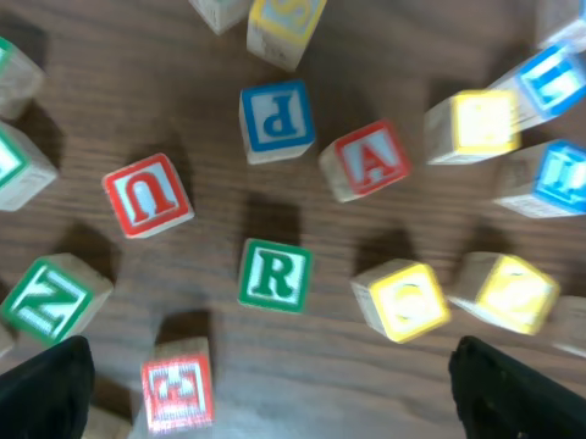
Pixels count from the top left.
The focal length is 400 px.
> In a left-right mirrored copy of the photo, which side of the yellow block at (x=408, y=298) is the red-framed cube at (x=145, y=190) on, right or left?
right
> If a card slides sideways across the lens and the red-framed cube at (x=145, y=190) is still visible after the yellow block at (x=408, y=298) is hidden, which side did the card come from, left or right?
right
